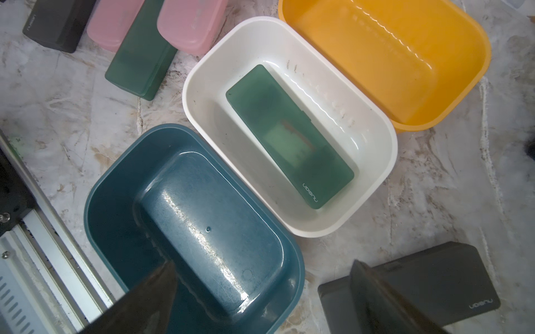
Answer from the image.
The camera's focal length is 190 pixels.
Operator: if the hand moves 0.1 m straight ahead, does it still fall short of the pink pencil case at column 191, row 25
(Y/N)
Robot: Y
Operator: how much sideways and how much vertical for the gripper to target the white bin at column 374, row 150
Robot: right by 0.13 m and up by 0.00 m
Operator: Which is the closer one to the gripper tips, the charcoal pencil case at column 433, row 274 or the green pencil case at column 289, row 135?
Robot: the green pencil case
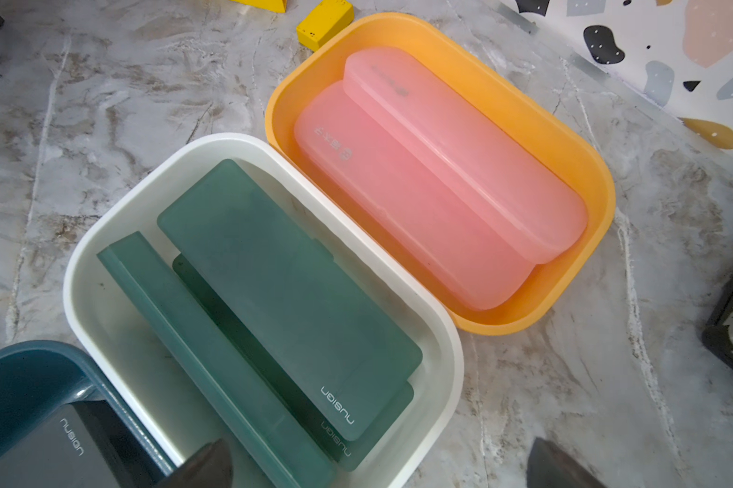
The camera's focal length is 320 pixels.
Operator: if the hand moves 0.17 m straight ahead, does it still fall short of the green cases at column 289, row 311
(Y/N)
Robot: N
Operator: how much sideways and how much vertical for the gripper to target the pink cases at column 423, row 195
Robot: right by 0.03 m and up by 0.03 m
